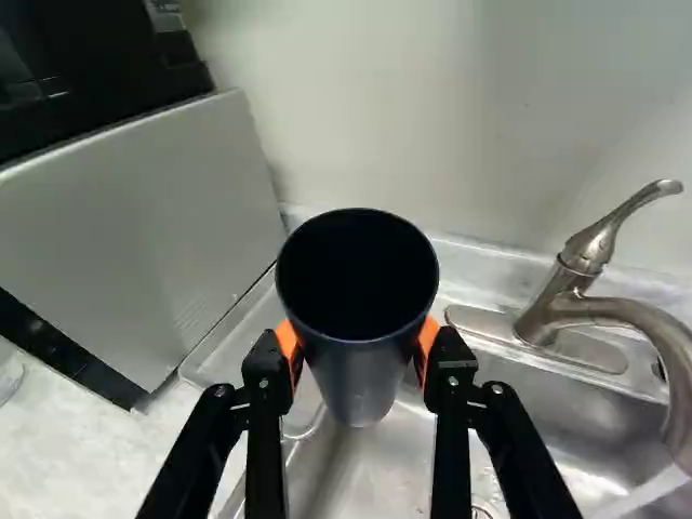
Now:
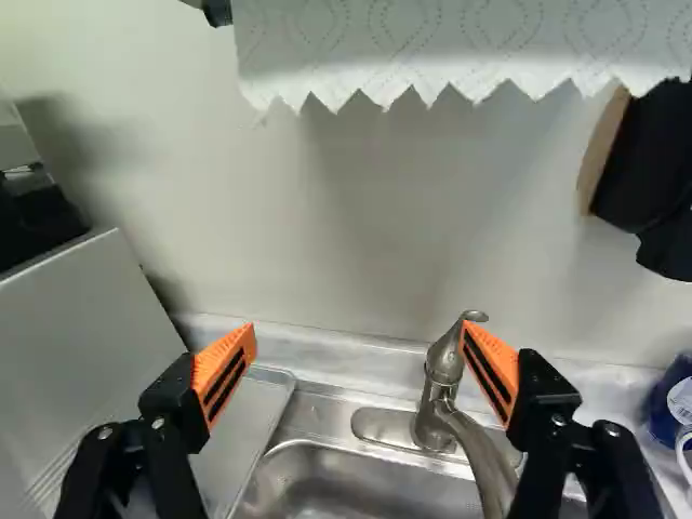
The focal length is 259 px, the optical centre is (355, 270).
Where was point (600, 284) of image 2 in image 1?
out of view
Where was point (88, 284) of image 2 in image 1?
[217, 143]
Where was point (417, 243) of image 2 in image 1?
[574, 119]
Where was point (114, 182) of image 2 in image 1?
[226, 42]
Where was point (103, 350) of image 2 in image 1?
[227, 215]
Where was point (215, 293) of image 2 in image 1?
[313, 182]
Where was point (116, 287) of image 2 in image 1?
[237, 153]
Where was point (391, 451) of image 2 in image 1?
[487, 343]
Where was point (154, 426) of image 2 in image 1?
on the gripper
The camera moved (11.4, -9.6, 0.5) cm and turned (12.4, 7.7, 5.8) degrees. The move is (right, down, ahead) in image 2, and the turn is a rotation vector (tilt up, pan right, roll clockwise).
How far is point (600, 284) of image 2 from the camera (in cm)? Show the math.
In image 1: out of view, so can't triangulate
Depth ≈ 34.3 cm
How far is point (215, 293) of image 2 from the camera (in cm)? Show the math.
In image 1: (313, 182)
Lens distortion: small
Corrected for the turn = (313, 182) rotated by (-12.4, -7.7, -5.8) degrees = (273, 246)
Parallax in x = 273 - 215 = 58 px
Pixels from centre = 273 - 355 = -82 px
Depth = (focal length × move right - pixels from centre × move ahead) / parallax = (259 × 11.4 - (-82) × 0.5) / 58 = (2952.6 - (-41)) / 58 = 2993.6 / 58 = 51.6 cm
